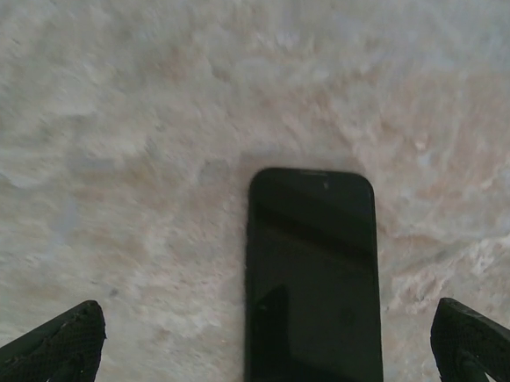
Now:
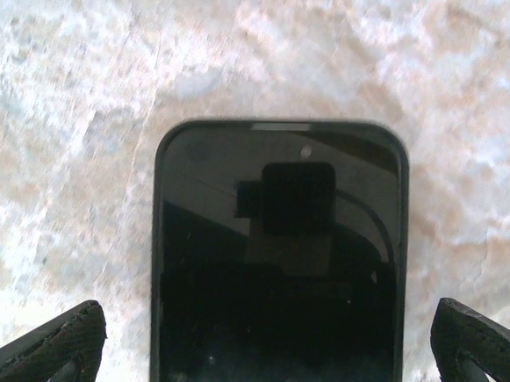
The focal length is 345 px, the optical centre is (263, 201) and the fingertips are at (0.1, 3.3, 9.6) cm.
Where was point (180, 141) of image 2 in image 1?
[262, 178]
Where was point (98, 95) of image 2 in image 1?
[207, 152]
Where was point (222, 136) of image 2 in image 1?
[284, 176]
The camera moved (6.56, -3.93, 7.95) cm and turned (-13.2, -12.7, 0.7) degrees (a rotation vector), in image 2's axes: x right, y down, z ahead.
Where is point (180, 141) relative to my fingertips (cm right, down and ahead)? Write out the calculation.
Match in image 1: (262, 178)
Lens distortion: small
Without the rotation = (262, 178) rotated by (13.2, 12.7, -0.7) degrees = (341, 93)
Disparity in x = 341 - 180 = 161 px
Pixels from centre = 341 - 263 = 78 px
Depth = (focal length * move right - pixels from centre * move ahead) / disparity = (345 * 6.56 - 78 * 7.95) / 161 = (2263.2 - 620.1) / 161 = 1643.1 / 161 = 10.2 cm
Right of the camera = (x - centre x) * depth / focal length = (180 - 263) * 10.2 / 345 = -2.5 cm
Down from the camera = (y - centre y) * depth / focal length = (141 - 201) * 10.2 / 345 = -1.8 cm
From the fingertips = (right, down, depth) - fingertips = (-2.5, -1.8, 10.2) - (0.1, 3.3, 9.6) = (-2.6, -5.1, 0.6) cm
Between the fingers? no
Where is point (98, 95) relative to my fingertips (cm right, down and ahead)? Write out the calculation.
Match in image 1: (207, 152)
Lens distortion: small
Without the rotation = (207, 152) rotated by (13.2, 12.7, -0.7) degrees = (282, 68)
Disparity in x = 282 - 98 = 184 px
Pixels from centre = 282 - 263 = 19 px
Depth = (focal length * move right - pixels from centre * move ahead) / disparity = (345 * 6.56 - 19 * 7.95) / 184 = (2263.2 - 151.05) / 184 = 2112.15 / 184 = 11.5 cm
Right of the camera = (x - centre x) * depth / focal length = (98 - 263) * 11.5 / 345 = -5.5 cm
Down from the camera = (y - centre y) * depth / focal length = (95 - 201) * 11.5 / 345 = -3.5 cm
From the fingertips = (right, down, depth) - fingertips = (-5.5, -3.5, 11.5) - (0.1, 3.3, 9.6) = (-5.6, -6.8, 1.9) cm
Between the fingers? no
